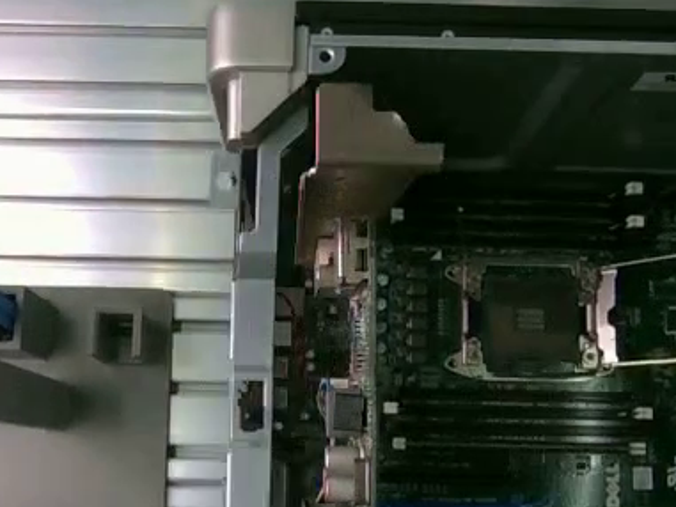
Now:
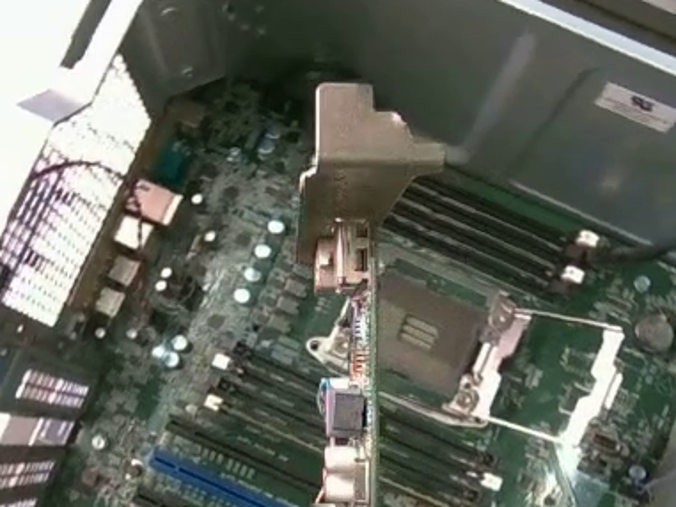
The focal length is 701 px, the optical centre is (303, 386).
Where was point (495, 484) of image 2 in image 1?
[649, 414]
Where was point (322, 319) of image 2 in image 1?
[447, 340]
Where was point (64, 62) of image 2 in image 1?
[244, 228]
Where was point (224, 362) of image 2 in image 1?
[394, 407]
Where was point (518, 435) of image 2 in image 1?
[642, 367]
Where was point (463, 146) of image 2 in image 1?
[508, 154]
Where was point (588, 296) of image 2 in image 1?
[647, 233]
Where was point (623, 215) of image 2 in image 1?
[655, 158]
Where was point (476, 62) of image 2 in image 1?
[524, 94]
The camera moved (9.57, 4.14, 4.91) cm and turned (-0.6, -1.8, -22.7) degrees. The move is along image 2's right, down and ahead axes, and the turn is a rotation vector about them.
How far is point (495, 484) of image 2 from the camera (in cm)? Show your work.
In image 1: (649, 414)
Lens distortion: small
Without the rotation = (649, 414) rotated by (0.6, 1.8, 22.7) degrees = (639, 545)
Disparity in x = 639 - 495 = 144 px
Pixels from centre = 639 - 303 = 336 px
Depth = (focal length * move right - pixels from centre * move ahead) / disparity = (701 * 9.57 - 336 * 4.91) / 144 = (6708.57 - 1649.76) / 144 = 5058.81 / 144 = 35.1 cm
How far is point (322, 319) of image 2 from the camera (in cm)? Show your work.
In image 1: (447, 340)
Lens distortion: small
Without the rotation = (447, 340) rotated by (0.6, 1.8, 22.7) degrees = (478, 396)
Disparity in x = 478 - 322 = 156 px
Pixels from centre = 478 - 303 = 175 px
Depth = (focal length * move right - pixels from centre * move ahead) / disparity = (701 * 9.57 - 175 * 4.91) / 156 = (6708.57 - 859.25) / 156 = 5849.32 / 156 = 37.5 cm
